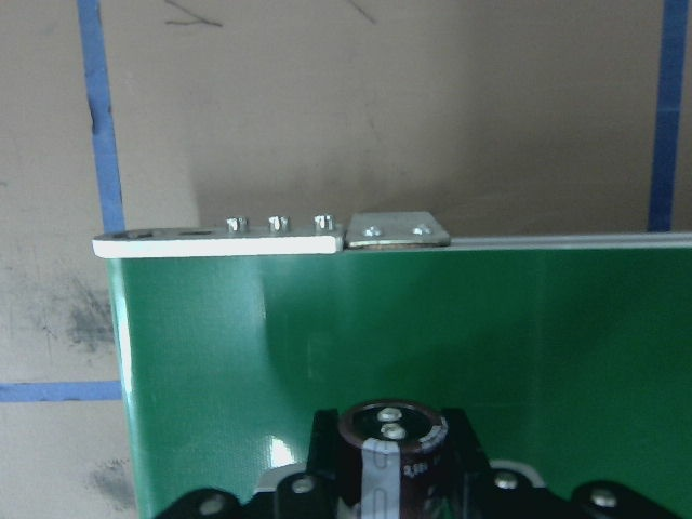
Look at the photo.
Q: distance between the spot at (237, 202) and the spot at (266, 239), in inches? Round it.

Measured in 3D, the distance from the spot at (237, 202) to the spot at (266, 239) is 3 in.

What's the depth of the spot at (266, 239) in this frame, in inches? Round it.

The distance from the camera to the spot at (266, 239) comes out to 6 in.

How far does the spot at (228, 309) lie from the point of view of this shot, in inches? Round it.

The z-distance from the camera to the spot at (228, 309) is 6 in.

